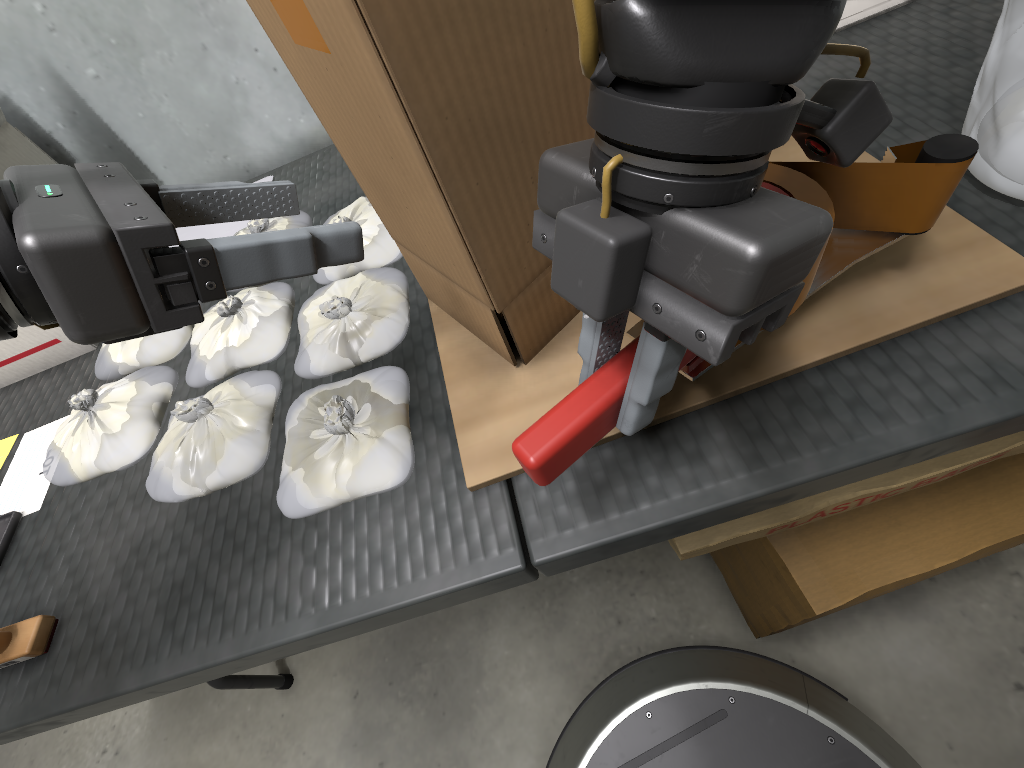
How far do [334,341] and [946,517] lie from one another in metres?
0.706

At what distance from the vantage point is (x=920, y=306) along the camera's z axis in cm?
31.9

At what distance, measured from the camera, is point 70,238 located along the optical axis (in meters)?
0.167

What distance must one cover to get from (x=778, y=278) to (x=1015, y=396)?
0.265 m

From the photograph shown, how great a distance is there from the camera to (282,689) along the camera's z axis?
1005mm

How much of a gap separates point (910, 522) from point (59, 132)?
1.267 metres

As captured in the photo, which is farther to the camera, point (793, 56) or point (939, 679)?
point (939, 679)

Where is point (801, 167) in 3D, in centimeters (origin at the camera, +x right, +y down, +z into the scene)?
(18.1, -13.5, 28.2)

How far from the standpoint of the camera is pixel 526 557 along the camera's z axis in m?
0.318

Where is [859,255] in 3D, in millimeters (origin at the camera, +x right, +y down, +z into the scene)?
(224, -83, 291)

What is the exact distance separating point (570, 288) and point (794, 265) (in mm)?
78

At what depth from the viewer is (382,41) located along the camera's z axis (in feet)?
0.615

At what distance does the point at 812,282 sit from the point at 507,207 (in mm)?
194

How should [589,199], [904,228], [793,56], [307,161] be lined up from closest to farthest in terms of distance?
[793,56] → [589,199] → [904,228] → [307,161]

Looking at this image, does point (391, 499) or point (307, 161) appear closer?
point (391, 499)

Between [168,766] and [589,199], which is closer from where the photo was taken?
[589,199]

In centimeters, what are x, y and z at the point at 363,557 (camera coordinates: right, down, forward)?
(-11.3, 13.2, 34.3)

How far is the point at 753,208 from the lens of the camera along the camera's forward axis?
15.3 centimetres

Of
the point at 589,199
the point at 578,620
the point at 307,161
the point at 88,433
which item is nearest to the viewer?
the point at 589,199

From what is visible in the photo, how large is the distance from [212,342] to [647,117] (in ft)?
1.656

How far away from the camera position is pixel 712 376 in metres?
0.334

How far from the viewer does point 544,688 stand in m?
0.885

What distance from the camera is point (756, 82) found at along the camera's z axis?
5.16 inches
